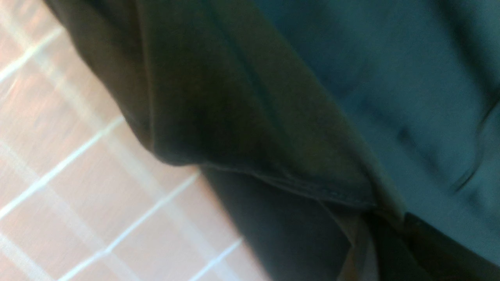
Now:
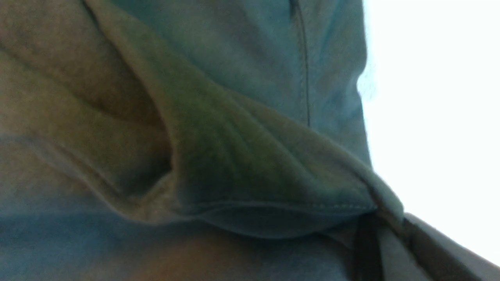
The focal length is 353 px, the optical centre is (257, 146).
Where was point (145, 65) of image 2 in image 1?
out of view
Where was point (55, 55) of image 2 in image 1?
out of view
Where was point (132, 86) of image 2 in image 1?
out of view
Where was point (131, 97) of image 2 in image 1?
out of view
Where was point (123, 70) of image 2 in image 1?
out of view
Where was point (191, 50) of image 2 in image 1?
out of view
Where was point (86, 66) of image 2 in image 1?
out of view
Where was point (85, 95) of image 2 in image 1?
out of view
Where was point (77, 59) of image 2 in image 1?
out of view
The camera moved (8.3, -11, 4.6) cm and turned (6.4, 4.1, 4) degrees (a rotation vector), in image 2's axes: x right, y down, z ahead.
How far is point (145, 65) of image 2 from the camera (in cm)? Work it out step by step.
Same point in image 1: out of view, so can't triangulate
Estimated depth ~ 12.4 cm
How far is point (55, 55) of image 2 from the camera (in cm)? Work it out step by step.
Same point in image 1: out of view, so can't triangulate
Estimated depth ~ 12.6 cm
